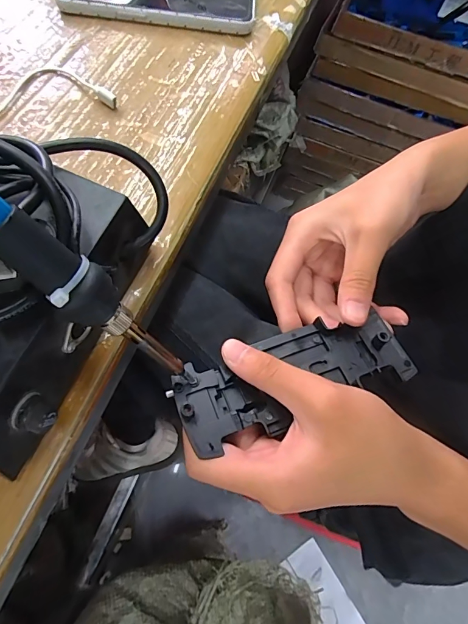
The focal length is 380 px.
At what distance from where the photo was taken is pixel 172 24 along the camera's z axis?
0.941 feet

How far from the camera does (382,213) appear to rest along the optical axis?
0.713 feet

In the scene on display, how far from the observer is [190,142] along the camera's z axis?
25.5cm

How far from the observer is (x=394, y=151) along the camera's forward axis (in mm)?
964

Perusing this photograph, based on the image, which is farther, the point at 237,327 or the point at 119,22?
the point at 237,327

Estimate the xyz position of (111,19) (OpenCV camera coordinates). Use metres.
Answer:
(-0.100, -0.241, 0.281)

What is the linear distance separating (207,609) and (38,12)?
56.9 centimetres

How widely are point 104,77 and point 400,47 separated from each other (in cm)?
73.5

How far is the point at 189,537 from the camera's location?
0.830 m

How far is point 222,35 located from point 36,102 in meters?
0.162

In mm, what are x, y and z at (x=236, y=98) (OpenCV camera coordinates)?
(1, -165, 276)

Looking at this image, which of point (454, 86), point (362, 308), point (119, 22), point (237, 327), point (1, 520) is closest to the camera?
point (1, 520)

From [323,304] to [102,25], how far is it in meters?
0.280

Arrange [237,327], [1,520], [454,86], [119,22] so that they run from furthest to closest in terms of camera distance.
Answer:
1. [454,86]
2. [237,327]
3. [119,22]
4. [1,520]

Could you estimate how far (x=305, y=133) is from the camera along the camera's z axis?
0.996 meters

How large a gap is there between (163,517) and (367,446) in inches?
31.22

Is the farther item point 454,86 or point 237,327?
point 454,86

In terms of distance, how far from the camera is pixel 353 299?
0.709 ft

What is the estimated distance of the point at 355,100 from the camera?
88.7cm

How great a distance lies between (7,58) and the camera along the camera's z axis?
0.258 metres

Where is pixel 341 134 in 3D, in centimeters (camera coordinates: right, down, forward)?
(27.4, -46.5, 96.4)

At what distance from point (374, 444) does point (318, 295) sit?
9.8cm

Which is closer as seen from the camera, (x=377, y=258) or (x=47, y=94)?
(x=377, y=258)
